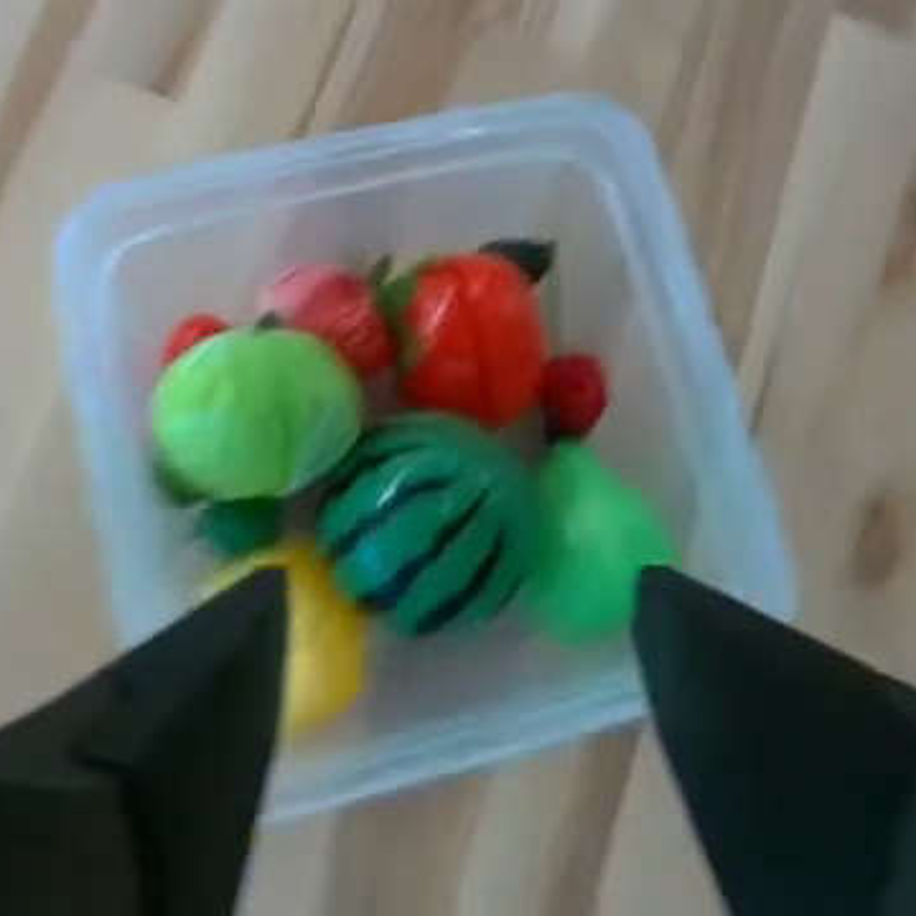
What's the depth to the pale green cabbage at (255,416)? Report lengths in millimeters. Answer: About 205 mm.
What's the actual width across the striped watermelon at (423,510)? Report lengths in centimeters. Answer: Best guess: 5.9 cm.
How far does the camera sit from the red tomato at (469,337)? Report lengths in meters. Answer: Roughly 0.236 m.
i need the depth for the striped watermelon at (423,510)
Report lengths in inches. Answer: About 8.5 in.
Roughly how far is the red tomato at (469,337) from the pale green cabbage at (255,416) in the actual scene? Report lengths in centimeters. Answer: Best guess: 6.8 cm.
